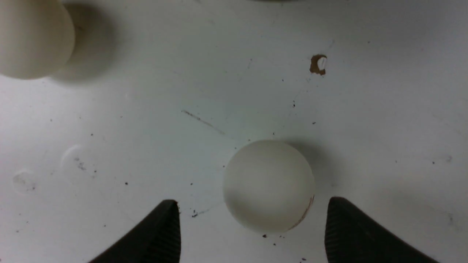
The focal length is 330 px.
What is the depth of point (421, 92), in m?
0.17
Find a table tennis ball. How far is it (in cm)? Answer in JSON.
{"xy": [268, 187], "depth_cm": 12.8}
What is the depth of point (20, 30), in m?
0.13
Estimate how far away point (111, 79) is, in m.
0.16
